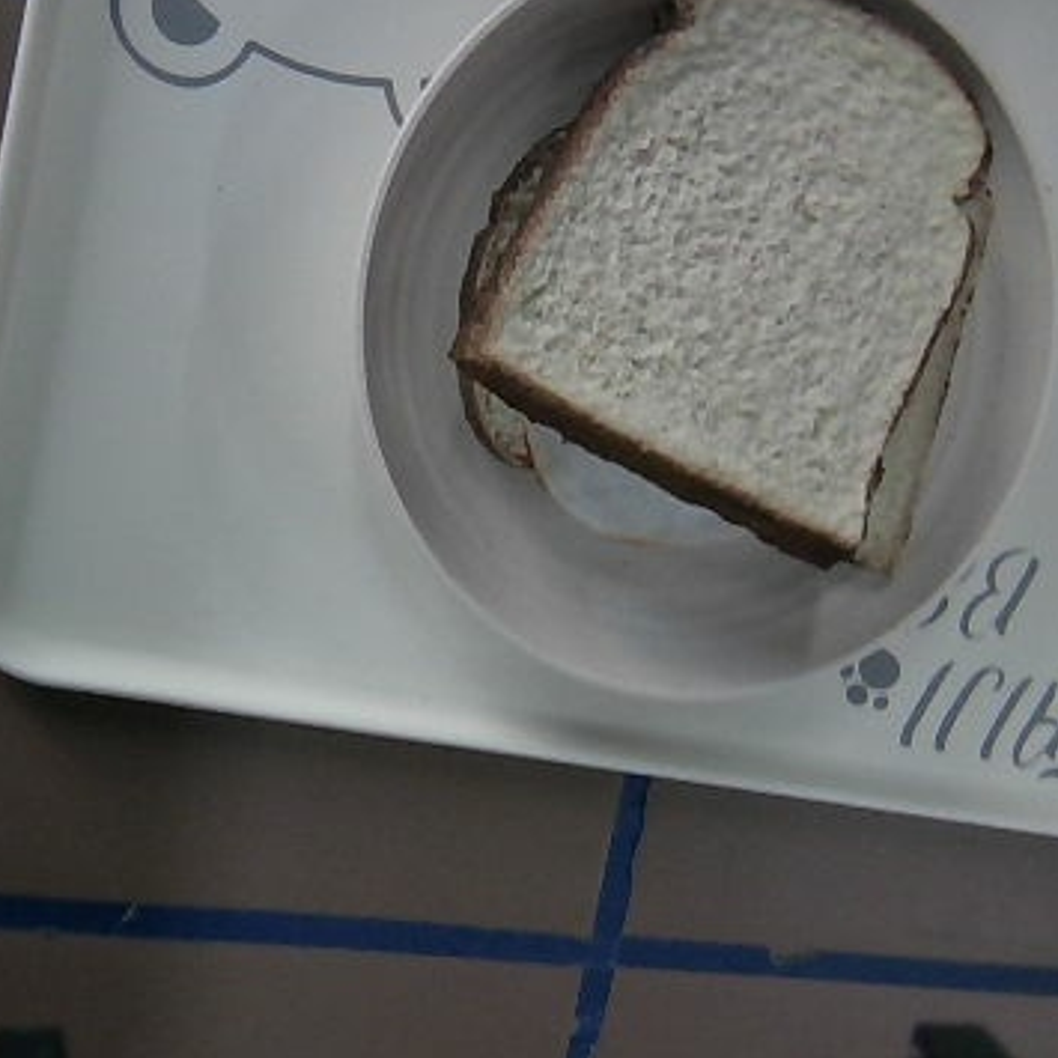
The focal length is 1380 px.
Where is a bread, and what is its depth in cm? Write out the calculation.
Location: (728, 287)
Edge pixels: (652, 477), (877, 16)
Apparent span = sqrt((877 - 652)^2 + (477 - 16)^2) = 513 px
Actual span: about 12.6 cm
Distance from the camera = focal length * actual span / apparent span = 1380 * 12.6 / 513 = 33.9 cm
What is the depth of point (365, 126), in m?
0.368
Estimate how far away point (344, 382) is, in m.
0.380
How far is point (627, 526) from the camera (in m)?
0.400
